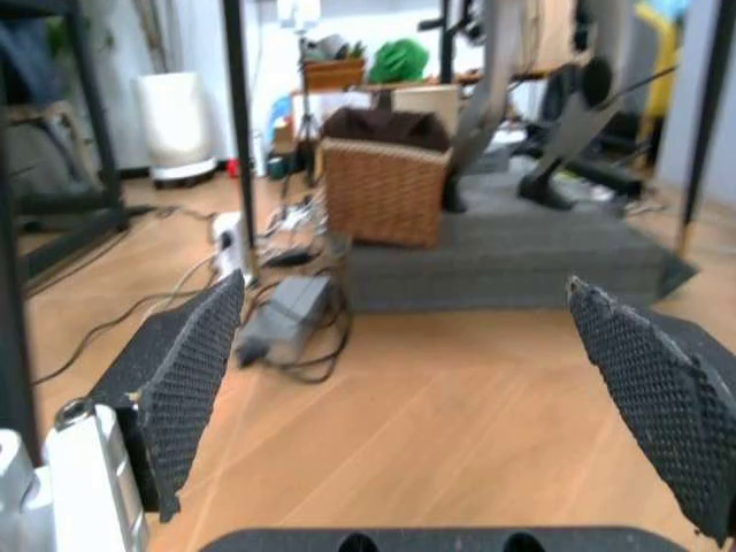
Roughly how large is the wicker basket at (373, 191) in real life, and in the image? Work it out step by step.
Actual size ≈ 29.0 cm
Endpoints: (327, 185), (441, 200)
Size in pixels = √((441 - 327)² + (200 - 185)²) = 115 px
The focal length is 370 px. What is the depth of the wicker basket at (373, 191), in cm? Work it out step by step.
Depth = focal length × actual size / size in pixels = 370 × 29.0 / 115 = 93.3 cm
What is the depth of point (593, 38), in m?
0.954
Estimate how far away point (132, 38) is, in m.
2.444
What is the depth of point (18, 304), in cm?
35.0
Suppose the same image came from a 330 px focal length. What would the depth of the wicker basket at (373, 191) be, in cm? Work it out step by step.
Depth = focal length × actual size / size in pixels = 330 × 29.0 / 115 = 83.2 cm
